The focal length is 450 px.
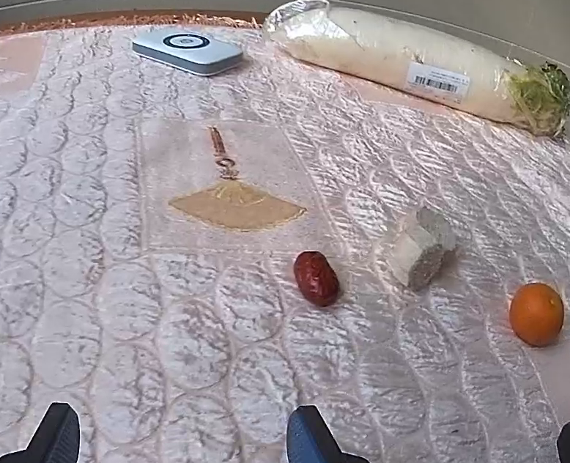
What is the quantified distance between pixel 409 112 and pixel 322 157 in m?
0.132

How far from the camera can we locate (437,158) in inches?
13.26

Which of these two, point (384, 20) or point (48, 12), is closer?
point (384, 20)

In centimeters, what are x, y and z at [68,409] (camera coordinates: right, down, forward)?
(-5.4, 4.4, 9.7)

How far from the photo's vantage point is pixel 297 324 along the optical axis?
201 millimetres

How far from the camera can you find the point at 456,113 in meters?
0.417

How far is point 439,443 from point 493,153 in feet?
0.925

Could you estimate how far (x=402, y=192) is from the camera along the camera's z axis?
0.960 ft

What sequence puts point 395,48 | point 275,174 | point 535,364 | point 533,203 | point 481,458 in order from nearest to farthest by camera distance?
1. point 481,458
2. point 535,364
3. point 275,174
4. point 533,203
5. point 395,48

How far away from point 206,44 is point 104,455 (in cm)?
35.3

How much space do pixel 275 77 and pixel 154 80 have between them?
106 mm

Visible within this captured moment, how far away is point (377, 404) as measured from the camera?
7.02 inches

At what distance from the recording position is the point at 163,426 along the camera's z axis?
153 mm

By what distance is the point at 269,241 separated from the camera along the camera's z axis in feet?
0.773

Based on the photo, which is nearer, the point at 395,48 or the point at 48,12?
the point at 395,48

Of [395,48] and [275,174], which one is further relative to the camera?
[395,48]

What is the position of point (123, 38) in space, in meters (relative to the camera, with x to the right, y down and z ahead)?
(-0.152, -0.204, 0.413)

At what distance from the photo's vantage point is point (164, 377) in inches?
6.60

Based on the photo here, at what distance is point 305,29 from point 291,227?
0.230 m

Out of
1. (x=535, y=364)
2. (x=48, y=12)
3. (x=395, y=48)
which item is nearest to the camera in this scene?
(x=535, y=364)

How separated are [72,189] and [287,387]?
0.163 m

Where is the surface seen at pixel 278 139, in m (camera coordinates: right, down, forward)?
(-0.003, -0.064, 0.312)

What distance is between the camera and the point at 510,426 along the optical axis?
0.604ft
